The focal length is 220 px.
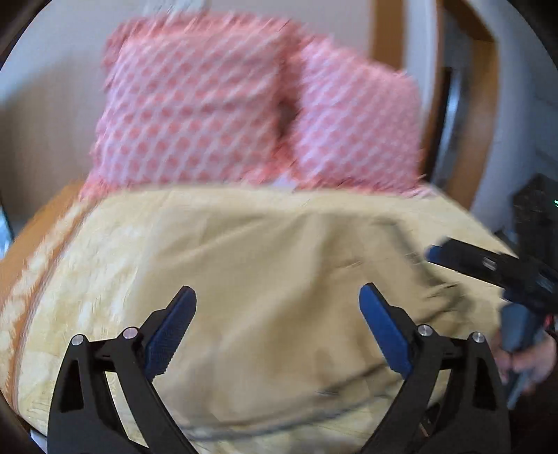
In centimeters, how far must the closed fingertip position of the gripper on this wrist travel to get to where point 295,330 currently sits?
6.8

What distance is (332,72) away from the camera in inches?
15.90

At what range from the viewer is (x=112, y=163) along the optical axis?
0.345 meters

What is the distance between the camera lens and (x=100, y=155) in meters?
0.356

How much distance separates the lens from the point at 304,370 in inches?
5.45

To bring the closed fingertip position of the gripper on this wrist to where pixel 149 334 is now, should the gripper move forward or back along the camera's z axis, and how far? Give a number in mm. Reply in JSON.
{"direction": "back", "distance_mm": 64}

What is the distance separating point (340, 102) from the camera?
16.54 inches

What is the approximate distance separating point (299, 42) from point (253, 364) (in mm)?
651

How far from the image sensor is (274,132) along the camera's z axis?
1.486 feet

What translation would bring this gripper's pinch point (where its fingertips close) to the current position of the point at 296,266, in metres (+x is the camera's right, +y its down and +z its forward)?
(0.020, 0.008, 0.103)

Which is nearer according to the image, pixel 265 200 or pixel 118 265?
pixel 118 265

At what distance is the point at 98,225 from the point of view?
261mm

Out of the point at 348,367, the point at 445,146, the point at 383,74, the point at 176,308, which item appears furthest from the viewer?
the point at 445,146

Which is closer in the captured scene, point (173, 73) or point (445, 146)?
point (173, 73)

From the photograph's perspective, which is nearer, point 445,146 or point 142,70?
point 142,70

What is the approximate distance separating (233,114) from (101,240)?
1.111 ft

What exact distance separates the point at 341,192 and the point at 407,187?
23.6 cm

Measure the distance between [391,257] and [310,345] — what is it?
18.3 cm

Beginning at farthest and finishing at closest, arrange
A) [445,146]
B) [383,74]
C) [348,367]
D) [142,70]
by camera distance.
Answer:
[445,146] → [383,74] → [142,70] → [348,367]

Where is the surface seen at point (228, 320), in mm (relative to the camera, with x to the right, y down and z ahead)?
(-43, 80, 170)

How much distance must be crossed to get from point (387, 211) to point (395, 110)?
0.288 metres

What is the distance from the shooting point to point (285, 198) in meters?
0.395

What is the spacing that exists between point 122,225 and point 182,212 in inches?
4.48

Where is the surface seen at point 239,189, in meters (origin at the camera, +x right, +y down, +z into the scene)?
(-0.076, -0.074, 0.410)

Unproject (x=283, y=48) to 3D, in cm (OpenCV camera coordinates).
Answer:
(1.0, -43.5, 39.0)

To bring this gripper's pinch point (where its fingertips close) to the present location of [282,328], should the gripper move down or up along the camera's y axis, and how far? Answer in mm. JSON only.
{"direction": "down", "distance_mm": 51}

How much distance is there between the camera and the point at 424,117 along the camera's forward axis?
0.656 meters
